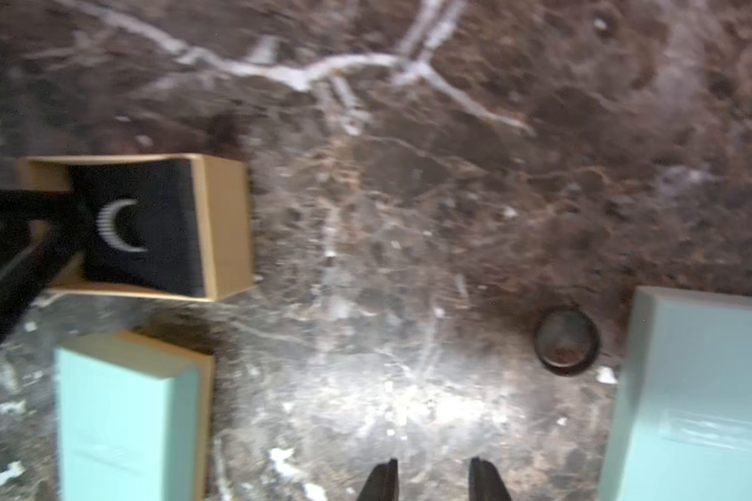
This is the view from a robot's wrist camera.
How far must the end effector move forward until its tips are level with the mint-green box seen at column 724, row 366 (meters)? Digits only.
0.027
